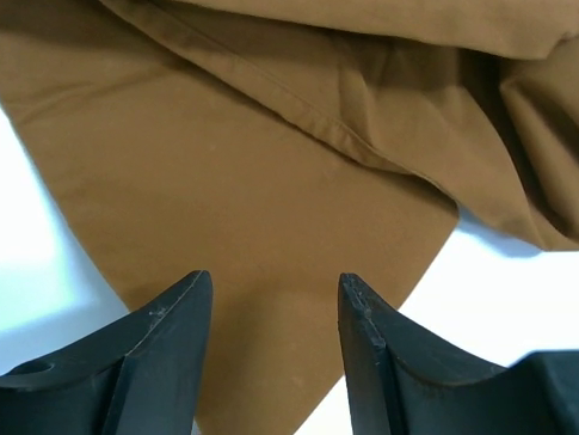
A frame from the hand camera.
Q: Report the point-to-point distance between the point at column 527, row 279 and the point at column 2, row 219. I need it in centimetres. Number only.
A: 27.0
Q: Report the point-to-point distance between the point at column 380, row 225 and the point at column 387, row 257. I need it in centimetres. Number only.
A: 1.6
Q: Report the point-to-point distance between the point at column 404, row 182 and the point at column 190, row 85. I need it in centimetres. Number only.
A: 11.2
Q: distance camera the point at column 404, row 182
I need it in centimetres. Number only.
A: 23.4
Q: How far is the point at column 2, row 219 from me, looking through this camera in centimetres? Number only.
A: 17.9
